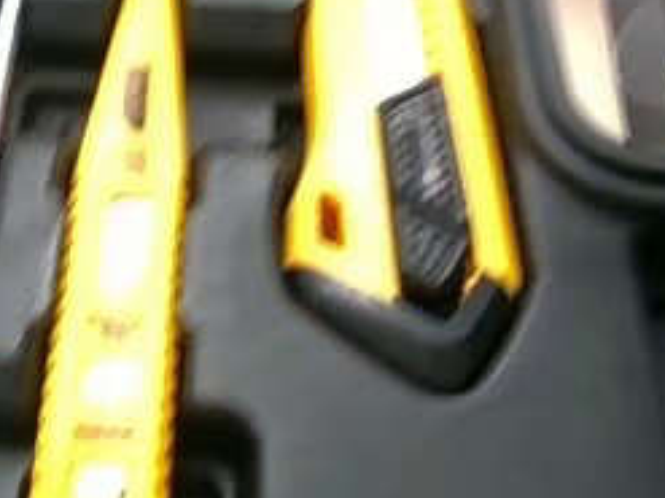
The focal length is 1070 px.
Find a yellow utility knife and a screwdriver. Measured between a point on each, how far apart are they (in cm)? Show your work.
Yellow utility knife: at (402, 243), depth ≈ 15.5 cm
Screwdriver: at (103, 440), depth ≈ 13.5 cm
Gap in the image plane ≈ 4.7 cm
Depth gap = 15.5 - 13.5 = 2.0 cm
Total distance = √(gap in the image plane² + depth gap²) = √(4.7² + 2.0²) = 5.1 cm
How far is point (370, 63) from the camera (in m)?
0.18
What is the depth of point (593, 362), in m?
0.15
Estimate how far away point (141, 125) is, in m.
0.17
